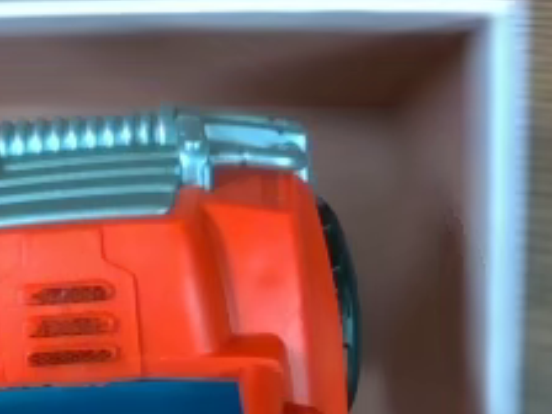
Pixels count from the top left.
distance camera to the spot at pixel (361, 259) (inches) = 7.9
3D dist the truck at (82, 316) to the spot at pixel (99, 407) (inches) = 0.4
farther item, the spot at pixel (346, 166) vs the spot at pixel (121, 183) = spot at pixel (346, 166)
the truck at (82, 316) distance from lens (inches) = 3.2
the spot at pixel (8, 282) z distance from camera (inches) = 3.2
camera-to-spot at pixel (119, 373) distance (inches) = 3.2
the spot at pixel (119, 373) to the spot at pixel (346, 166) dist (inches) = 5.1
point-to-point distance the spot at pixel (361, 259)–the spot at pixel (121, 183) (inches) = 4.6
